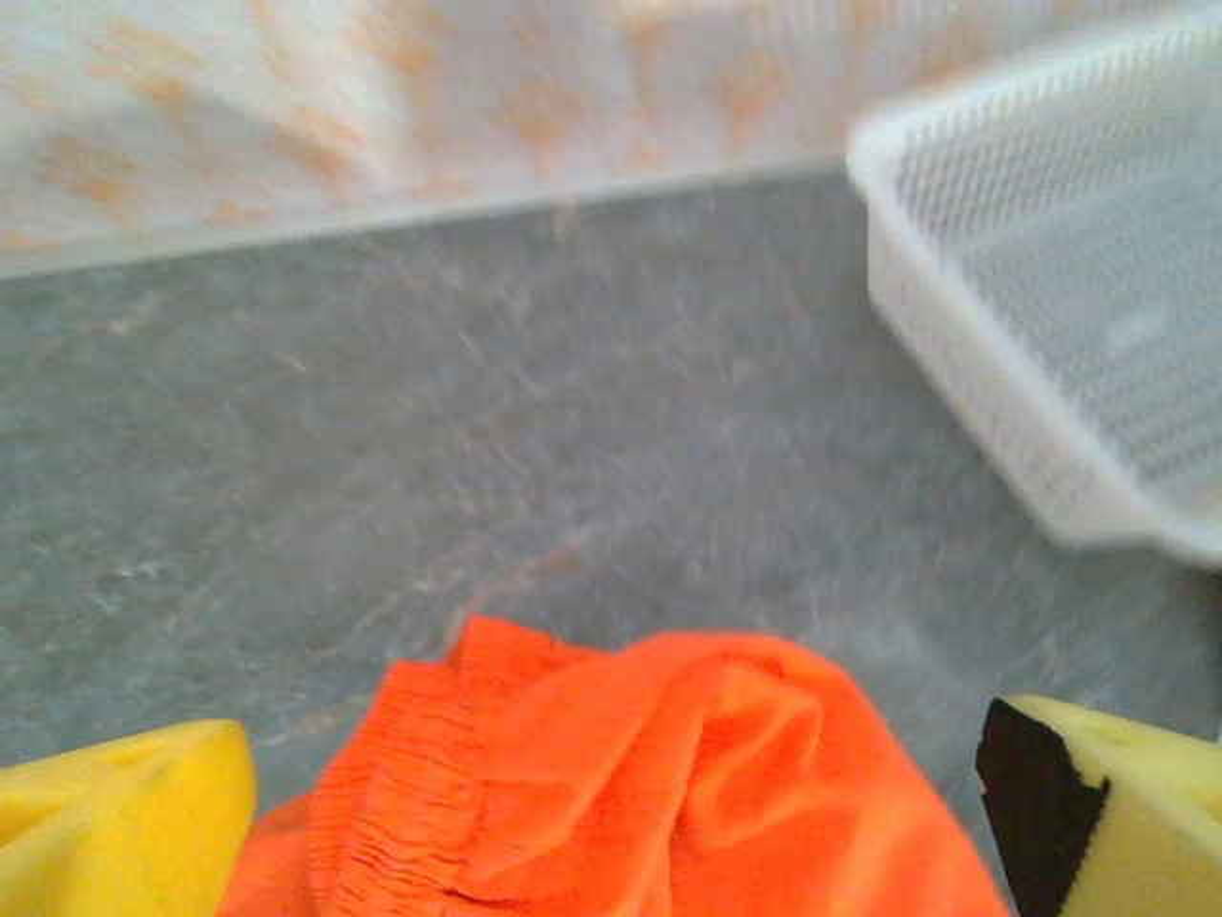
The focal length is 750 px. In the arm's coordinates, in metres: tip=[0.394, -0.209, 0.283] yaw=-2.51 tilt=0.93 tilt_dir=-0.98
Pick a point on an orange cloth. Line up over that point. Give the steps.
Orange cloth: at (684, 774)
Where the gripper would land: (594, 808)
Error right in the picture ≈ 0.031 m
Error up in the picture ≈ 0.011 m
Picture right, in the arm's axes = (cos(yaw), sin(yaw)) = (cos(-2.51), sin(-2.51)) = (-0.807, -0.590)
Picture up, in the arm's axes = (-sin(yaw), cos(yaw)) = (0.590, -0.807)
Move = error right · picture right + error up · picture up = 0.031 · (-0.807, -0.590) + 0.011 · (0.590, -0.807) = (-0.019, -0.027) m
Goal = tip + move = (0.394, -0.209) + (-0.019, -0.027) = (0.375, -0.236) m
Length of the move = √((-0.019)² + (-0.027)²) = 0.033 m
Lined up to begin with (within 0.02 m)? 0.033 ≥ 0.02, so no
